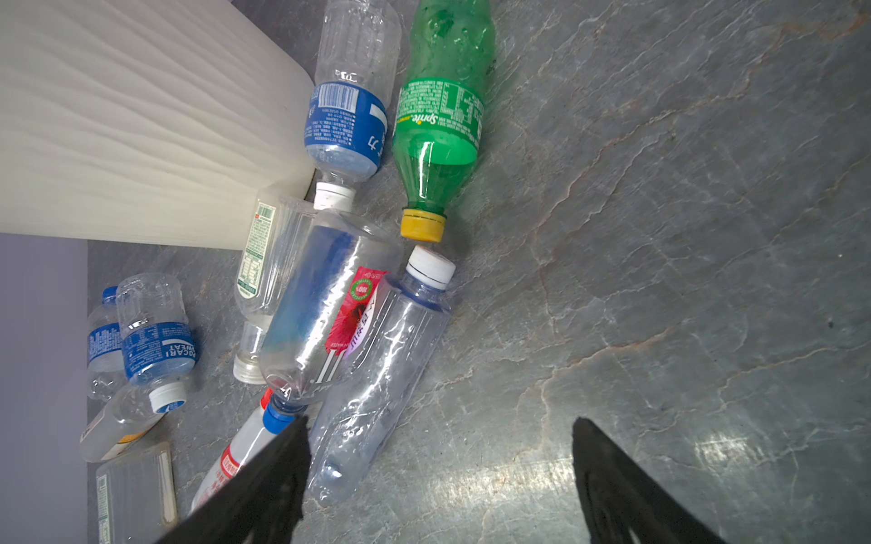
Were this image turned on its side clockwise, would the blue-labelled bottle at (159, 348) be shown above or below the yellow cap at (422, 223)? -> above
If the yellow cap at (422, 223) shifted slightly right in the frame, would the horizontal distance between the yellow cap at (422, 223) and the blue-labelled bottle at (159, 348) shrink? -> no
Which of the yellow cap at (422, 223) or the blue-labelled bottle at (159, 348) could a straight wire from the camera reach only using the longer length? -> the blue-labelled bottle
